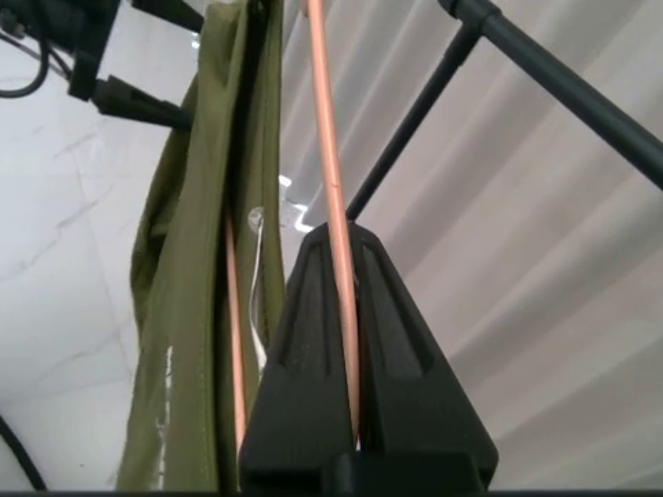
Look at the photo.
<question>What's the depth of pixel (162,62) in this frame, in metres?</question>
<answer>~2.274 metres</answer>
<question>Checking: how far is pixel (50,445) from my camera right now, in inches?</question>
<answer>~38.4 inches</answer>
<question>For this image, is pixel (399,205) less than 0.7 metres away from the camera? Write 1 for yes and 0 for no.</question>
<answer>0</answer>
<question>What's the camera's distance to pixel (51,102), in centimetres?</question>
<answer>~168.0 centimetres</answer>
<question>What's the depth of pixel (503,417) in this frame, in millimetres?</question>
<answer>~1309 millimetres</answer>
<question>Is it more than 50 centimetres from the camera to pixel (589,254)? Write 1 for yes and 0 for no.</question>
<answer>1</answer>
